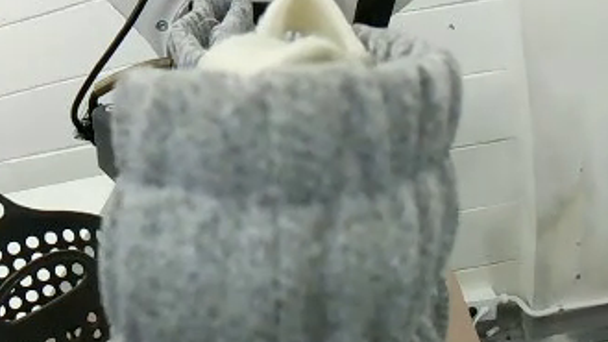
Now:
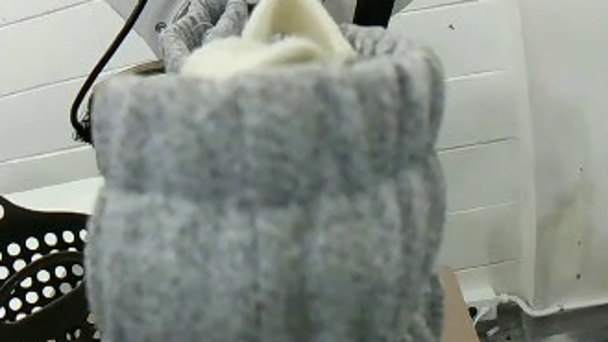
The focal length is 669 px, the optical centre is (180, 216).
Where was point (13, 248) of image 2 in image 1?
[14, 247]
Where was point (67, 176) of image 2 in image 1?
[64, 176]
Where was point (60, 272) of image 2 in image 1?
[60, 271]
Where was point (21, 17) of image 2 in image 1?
[20, 17]
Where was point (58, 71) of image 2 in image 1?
[57, 70]
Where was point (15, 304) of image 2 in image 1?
[15, 302]
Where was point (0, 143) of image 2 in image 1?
[0, 142]
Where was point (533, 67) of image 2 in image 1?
[532, 67]
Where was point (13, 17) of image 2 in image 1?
[13, 17]
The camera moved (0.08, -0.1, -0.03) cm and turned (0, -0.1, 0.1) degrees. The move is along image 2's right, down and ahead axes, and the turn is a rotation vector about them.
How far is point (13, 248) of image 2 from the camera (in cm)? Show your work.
In image 1: (14, 247)
Lens distortion: small
With the camera's turn undone = (14, 247) rotated by (0, 0.1, -0.1) degrees = (15, 247)
Disparity in x = 15 - 13 = 2 px, too small to triangulate
Depth ≈ 79.3 cm
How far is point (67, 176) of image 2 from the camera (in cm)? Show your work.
In image 1: (64, 176)
Lens distortion: small
With the camera's turn undone = (64, 176) rotated by (0, 0.1, -0.1) degrees = (65, 176)
Disparity in x = 65 - 67 = -2 px, too small to triangulate
Depth ≈ 183.2 cm
